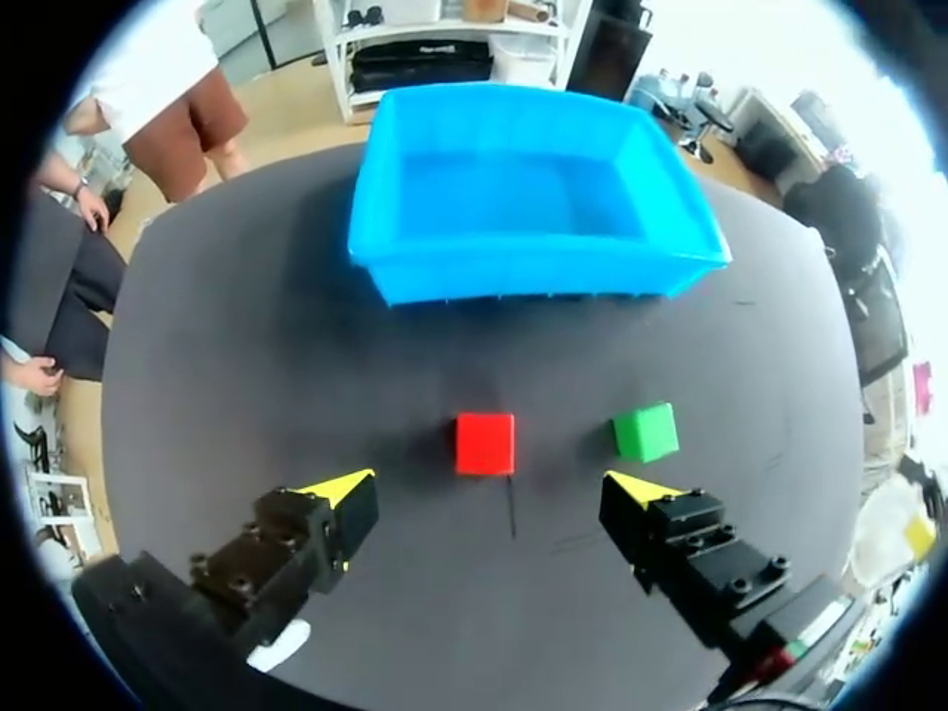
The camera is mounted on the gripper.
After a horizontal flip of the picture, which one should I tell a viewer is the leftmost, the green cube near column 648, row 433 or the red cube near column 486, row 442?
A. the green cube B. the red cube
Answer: A. the green cube
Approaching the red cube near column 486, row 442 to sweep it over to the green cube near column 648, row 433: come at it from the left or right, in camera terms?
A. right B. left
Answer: B. left
